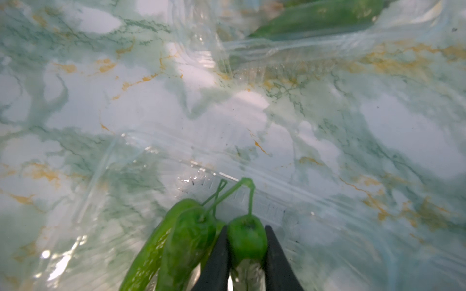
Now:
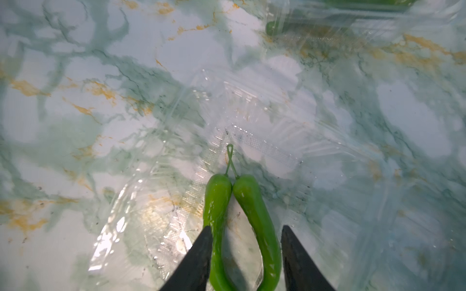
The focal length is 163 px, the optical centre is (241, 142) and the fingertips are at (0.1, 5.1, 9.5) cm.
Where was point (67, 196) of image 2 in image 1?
out of view
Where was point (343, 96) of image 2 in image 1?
[322, 124]
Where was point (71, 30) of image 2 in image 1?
[5, 109]
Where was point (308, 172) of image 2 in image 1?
[295, 223]
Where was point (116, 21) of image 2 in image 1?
[53, 90]
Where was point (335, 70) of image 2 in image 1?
[307, 97]
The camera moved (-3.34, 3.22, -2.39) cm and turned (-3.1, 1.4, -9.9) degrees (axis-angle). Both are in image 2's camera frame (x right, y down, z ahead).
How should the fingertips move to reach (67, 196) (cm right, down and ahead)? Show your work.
Same point in image 1: out of view, so can't triangulate
Depth ≈ 14.2 cm
Right of the camera ≈ -15.2 cm
Down from the camera ≈ 4.4 cm
Offset = (right, down, depth) - fingertips = (-15.2, 4.4, 14.2) - (0.1, 5.1, 9.5) = (-15.3, -0.7, 4.7) cm
Between the fingers? no
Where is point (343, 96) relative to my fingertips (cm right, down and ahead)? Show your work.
Same point in image 1: (322, 124)
Lens distortion: small
With the camera's turn undone = (322, 124) rotated by (3.1, -1.4, 9.9) degrees = (320, 129)
Shift in y = 129 - 96 = 33 px
Pixels from centre = 129 - 142 = -13 px
Depth = (focal length · move down - pixels from centre · move ahead) / shift = (163 · 3.22 - (-13) · (-2.39)) / 33 = (524.86 - 31.07) / 33 = 493.79 / 33 = 15.0 cm
Right of the camera ≈ 9.3 cm
Down from the camera ≈ -4.0 cm
Offset = (right, down, depth) - fingertips = (9.3, -4.0, 15.0) - (0.1, 5.1, 9.5) = (9.2, -9.1, 5.5) cm
Between the fingers? no
